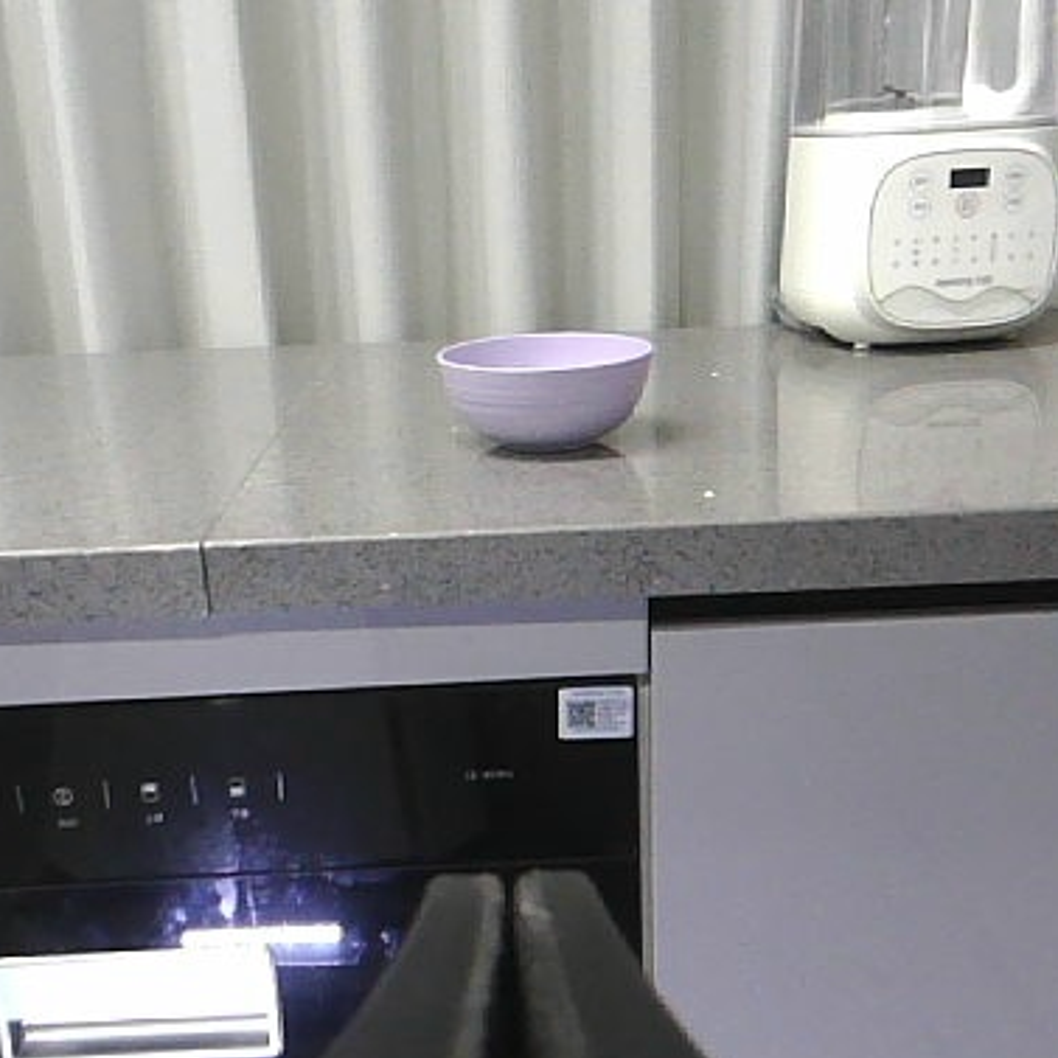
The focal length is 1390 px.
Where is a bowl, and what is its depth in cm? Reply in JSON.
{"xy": [543, 391], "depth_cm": 80.6}
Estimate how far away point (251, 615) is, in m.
0.723
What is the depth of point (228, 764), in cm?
76.6
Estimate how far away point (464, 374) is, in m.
0.821
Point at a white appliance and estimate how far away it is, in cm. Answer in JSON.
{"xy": [921, 211], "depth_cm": 106.0}
